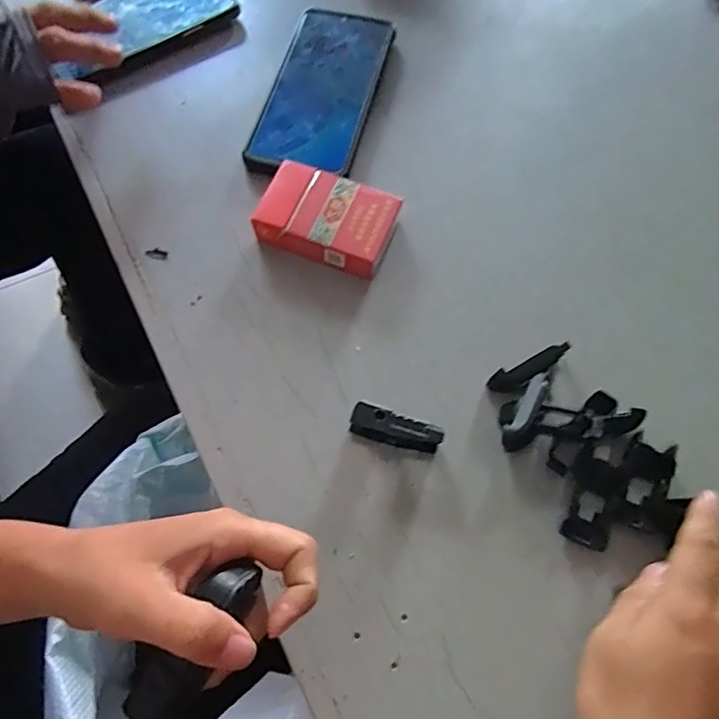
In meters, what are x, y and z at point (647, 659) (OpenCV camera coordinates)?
(0.124, 0.129, 0.241)

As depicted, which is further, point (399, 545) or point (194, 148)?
point (194, 148)

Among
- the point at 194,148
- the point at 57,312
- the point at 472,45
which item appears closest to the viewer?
the point at 194,148

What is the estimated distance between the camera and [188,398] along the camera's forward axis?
33.1cm

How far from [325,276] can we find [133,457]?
0.222 meters

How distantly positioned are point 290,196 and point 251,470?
18.1 cm

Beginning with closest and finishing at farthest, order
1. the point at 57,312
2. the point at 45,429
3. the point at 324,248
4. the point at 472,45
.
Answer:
the point at 324,248
the point at 472,45
the point at 45,429
the point at 57,312

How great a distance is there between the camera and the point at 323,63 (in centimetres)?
43.1

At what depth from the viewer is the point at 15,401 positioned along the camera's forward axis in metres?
0.863

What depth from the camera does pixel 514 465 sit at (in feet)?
1.060

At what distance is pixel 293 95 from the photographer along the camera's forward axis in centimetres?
42.1

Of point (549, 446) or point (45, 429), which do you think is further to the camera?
point (45, 429)

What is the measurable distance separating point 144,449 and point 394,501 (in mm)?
240

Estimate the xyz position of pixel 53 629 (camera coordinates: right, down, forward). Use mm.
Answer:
(-185, 163, 320)

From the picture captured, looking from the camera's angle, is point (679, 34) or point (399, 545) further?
point (679, 34)

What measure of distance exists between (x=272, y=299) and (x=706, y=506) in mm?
272

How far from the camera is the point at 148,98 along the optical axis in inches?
17.12

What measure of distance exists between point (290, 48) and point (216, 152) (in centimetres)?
11.4

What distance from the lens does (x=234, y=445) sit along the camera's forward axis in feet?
1.063

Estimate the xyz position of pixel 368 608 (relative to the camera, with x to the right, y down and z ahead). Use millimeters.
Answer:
(5, 133, 291)

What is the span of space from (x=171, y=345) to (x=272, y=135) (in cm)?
17.3

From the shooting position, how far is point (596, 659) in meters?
0.252

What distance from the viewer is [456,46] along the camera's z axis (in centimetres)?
46.0
